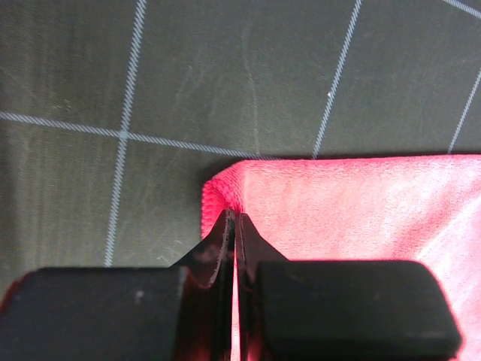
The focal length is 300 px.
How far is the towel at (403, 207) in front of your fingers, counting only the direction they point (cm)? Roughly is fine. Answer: It's 3 centimetres.
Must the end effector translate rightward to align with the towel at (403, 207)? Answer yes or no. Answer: yes
